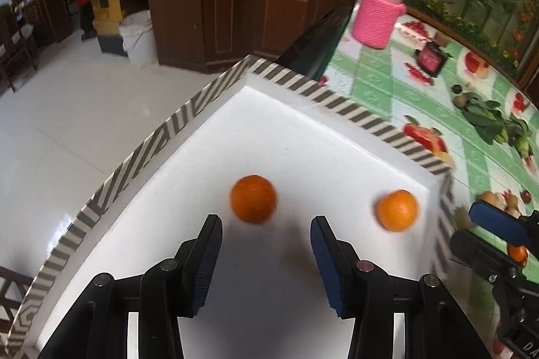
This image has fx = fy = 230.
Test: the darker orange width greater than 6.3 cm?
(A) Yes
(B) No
B
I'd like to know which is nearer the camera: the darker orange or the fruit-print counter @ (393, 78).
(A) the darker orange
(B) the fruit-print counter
A
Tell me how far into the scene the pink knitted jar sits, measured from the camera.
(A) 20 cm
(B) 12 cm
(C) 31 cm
C
